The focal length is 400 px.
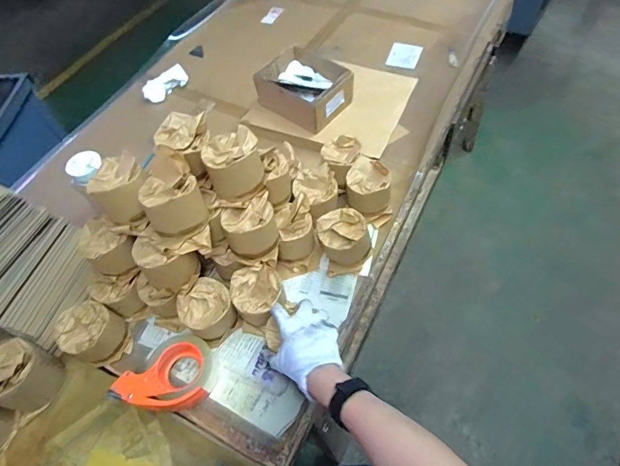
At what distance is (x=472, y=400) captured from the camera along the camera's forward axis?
58.49 inches

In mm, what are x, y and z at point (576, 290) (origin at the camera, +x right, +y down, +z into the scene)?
(1350, 289, 2007)

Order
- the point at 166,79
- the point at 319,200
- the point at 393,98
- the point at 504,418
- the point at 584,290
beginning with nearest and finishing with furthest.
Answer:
the point at 319,200 < the point at 393,98 < the point at 166,79 < the point at 504,418 < the point at 584,290

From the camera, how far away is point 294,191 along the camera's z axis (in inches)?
33.17

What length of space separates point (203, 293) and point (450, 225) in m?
1.616

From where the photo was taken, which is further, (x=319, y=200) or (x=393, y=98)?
(x=393, y=98)

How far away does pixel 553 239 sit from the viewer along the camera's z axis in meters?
2.223

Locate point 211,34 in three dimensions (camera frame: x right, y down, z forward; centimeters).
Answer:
(-32.6, -65.4, 130.6)

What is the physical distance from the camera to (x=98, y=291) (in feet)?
2.459

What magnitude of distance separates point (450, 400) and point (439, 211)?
3.095ft

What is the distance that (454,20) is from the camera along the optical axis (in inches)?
49.13

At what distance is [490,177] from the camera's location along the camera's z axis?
2383 mm

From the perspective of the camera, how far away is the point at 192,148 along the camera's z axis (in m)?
0.700

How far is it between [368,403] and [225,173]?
46.7 cm

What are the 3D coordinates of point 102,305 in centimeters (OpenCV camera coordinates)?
(-38.3, 13.4, 72.9)

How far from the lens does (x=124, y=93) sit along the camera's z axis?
115.2cm

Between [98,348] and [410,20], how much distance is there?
126.8 centimetres

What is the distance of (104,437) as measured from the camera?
691 millimetres

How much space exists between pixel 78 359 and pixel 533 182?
2.512 m

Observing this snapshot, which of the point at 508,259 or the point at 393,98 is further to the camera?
the point at 508,259

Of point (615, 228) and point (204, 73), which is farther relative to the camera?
point (615, 228)

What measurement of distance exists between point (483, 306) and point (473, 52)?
111.8cm

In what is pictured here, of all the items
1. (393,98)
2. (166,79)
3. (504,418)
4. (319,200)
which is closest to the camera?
(319,200)
